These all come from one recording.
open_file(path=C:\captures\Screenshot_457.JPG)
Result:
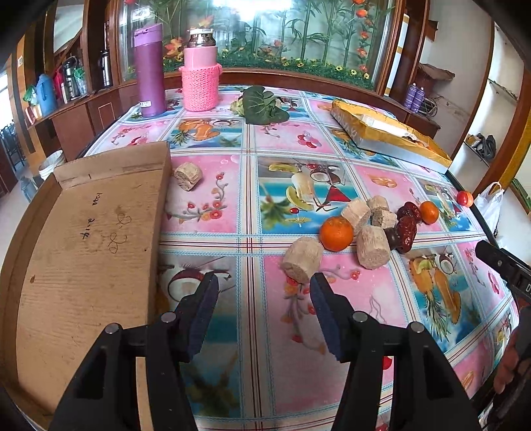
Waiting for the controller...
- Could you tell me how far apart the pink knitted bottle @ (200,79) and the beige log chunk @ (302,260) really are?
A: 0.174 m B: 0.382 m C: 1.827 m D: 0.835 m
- B
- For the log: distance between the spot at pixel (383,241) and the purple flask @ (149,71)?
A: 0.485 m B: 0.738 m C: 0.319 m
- A
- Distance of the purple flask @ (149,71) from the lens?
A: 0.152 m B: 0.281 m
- B
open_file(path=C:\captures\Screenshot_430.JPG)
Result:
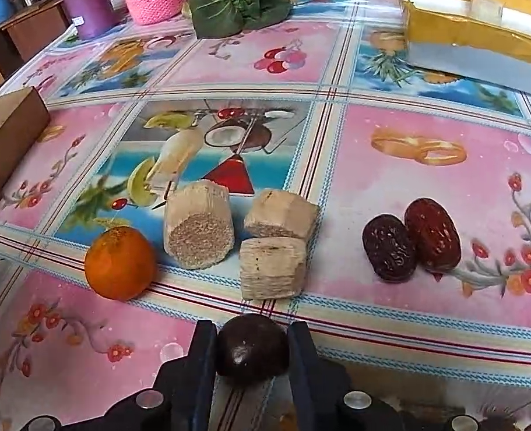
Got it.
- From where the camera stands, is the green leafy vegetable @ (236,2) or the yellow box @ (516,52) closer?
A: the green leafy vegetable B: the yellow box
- B
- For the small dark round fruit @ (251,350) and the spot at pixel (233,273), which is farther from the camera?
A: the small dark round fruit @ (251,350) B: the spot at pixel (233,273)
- B
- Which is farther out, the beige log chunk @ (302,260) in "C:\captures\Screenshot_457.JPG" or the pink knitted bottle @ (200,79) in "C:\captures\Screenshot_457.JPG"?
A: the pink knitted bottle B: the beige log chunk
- A
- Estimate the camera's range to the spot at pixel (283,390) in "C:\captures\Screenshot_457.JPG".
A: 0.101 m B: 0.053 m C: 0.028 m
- A
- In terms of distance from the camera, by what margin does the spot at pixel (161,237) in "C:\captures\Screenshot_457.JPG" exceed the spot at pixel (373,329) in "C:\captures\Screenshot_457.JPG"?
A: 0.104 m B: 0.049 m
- A
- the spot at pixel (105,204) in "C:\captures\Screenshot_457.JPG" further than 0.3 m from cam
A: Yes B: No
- B
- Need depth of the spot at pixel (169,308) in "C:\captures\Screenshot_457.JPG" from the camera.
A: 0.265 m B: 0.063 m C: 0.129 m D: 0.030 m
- C
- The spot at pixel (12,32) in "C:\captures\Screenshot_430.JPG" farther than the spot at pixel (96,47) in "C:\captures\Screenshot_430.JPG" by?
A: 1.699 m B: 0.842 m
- B
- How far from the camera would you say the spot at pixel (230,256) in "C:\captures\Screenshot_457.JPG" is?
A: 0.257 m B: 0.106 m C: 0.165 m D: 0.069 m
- C
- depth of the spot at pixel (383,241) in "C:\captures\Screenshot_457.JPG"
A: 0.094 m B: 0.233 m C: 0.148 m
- C
